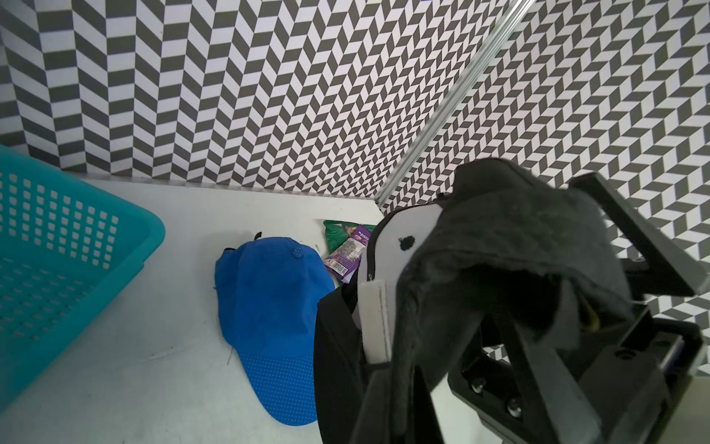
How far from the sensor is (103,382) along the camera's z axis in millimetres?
273

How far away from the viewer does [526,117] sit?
1.937 feet

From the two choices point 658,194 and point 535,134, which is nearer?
point 658,194

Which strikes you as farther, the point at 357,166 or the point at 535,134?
the point at 357,166

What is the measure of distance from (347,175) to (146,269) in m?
0.51

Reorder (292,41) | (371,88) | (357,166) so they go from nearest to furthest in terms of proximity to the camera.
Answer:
(292,41) < (371,88) < (357,166)

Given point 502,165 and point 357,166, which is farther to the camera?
point 357,166

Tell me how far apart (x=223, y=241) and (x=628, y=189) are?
2.592 feet

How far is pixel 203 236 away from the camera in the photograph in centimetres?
44.3

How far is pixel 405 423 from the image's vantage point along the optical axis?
0.220ft

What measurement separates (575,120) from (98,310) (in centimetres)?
80.4

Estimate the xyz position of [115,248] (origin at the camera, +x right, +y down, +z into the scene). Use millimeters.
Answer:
(-314, 15, 302)

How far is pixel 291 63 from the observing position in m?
0.43

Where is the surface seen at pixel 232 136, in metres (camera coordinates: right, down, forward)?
(-0.272, -0.179, 0.479)

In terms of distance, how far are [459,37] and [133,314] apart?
2.500ft

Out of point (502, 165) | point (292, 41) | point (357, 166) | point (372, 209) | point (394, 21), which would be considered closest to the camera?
point (502, 165)

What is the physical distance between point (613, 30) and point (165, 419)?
0.93 m

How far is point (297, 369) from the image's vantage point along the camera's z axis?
37.0 centimetres

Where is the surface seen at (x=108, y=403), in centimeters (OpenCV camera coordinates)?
(-28.5, 16.8, 26.5)

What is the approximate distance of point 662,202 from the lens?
46.4 cm

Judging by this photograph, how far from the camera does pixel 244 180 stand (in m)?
0.57

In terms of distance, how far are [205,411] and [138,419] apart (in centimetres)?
6.3

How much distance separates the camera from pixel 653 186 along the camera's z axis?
46.9 centimetres
